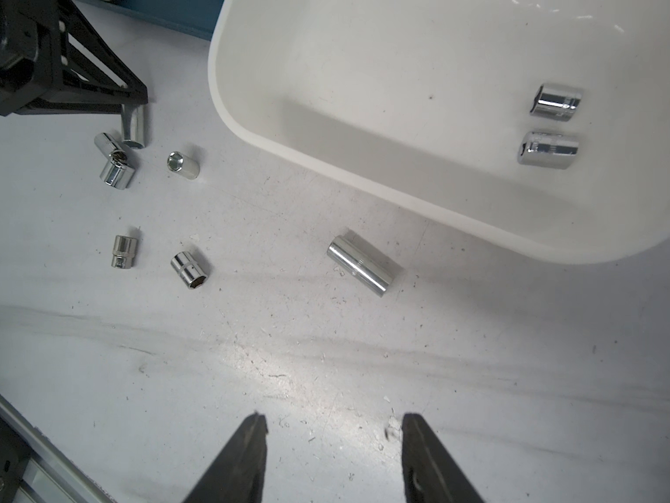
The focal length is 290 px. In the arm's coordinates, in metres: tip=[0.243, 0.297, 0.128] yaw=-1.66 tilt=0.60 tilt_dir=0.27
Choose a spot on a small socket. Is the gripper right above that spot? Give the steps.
Small socket: pixel (183, 261)
Going straight down, the gripper lands at: (375, 356)
Error right in the image ~ -0.151 m
Error up in the image ~ 0.063 m
Image right, in the arm's axes = (cos(yaw), sin(yaw)) = (cos(-1.66), sin(-1.66)) = (-0.089, -0.996)
Image up, in the arm's axes = (-sin(yaw), cos(yaw)) = (0.996, -0.089)
Move = error right * image right + error up * image up = -0.151 * (-0.089, -0.996) + 0.063 * (0.996, -0.089) = (0.076, 0.145) m
Goal = tip + move = (0.243, 0.297) + (0.076, 0.145) = (0.319, 0.442) m
Length of the move = sqrt(0.076**2 + 0.145**2) = 0.164 m
Lined up (within 0.02 m)? 0.164 >= 0.02, so no
